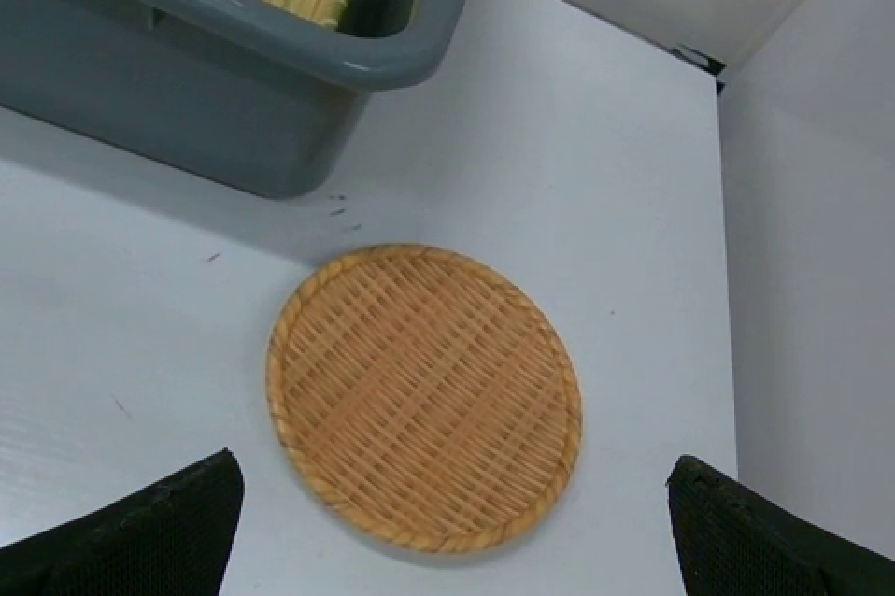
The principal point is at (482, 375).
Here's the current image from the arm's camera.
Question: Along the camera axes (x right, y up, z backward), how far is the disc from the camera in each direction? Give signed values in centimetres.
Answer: (-3.0, -1.0, -39.6)

